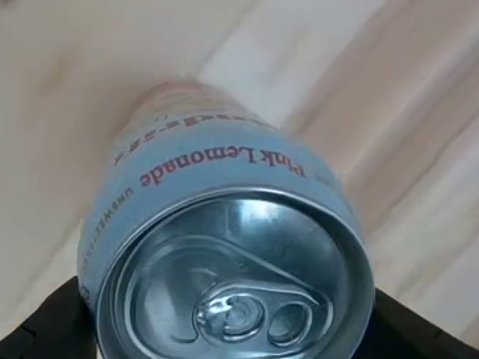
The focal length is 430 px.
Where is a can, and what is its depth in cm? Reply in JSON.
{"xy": [225, 275], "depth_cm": 8.3}
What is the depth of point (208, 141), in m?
0.087
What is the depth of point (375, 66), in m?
0.192
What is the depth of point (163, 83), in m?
0.180
